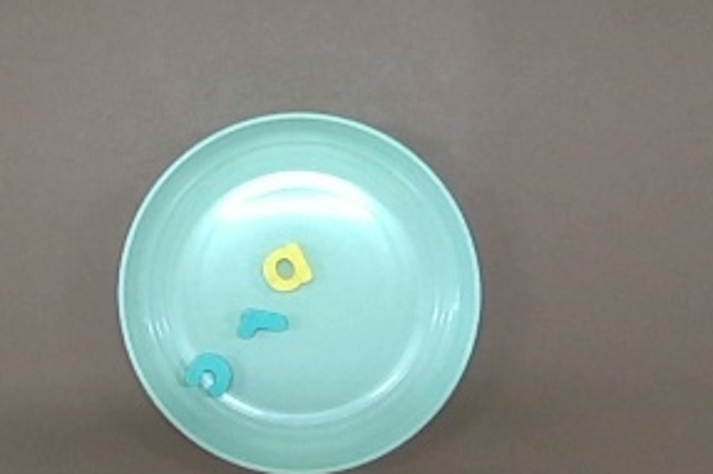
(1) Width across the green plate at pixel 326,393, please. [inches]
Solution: Around 7.7 in.
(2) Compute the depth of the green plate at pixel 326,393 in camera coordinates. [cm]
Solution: Around 53.9 cm.
